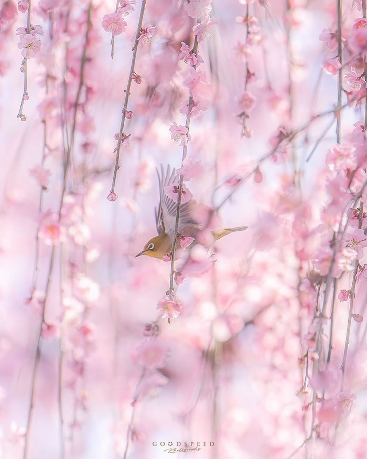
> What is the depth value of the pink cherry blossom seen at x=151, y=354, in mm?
Its depth is about 571 mm.
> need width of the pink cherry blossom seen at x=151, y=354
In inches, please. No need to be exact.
The pink cherry blossom seen at x=151, y=354: about 1 in.
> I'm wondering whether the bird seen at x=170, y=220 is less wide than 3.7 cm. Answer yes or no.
no
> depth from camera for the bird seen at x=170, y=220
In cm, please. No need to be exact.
Looks like 56 cm.
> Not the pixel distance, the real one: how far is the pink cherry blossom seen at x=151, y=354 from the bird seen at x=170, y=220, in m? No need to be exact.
Best guess: 0.12 m.
